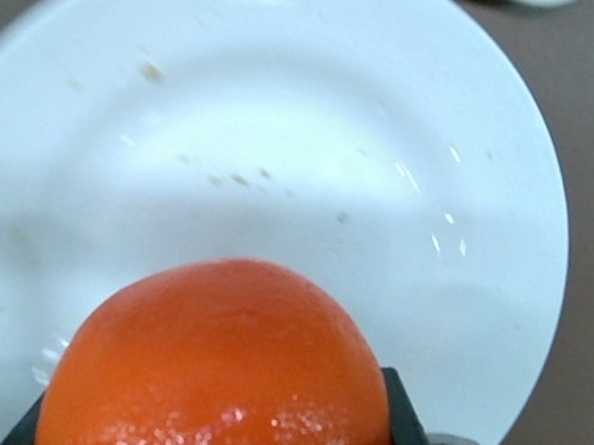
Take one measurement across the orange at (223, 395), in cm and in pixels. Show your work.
Actual size ≈ 6.8 cm
Endpoints: (46, 395), (385, 395)
Size in the image = 385 - 46 = 339 px
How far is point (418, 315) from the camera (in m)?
0.230
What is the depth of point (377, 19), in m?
0.201
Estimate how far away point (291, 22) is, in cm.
20.0
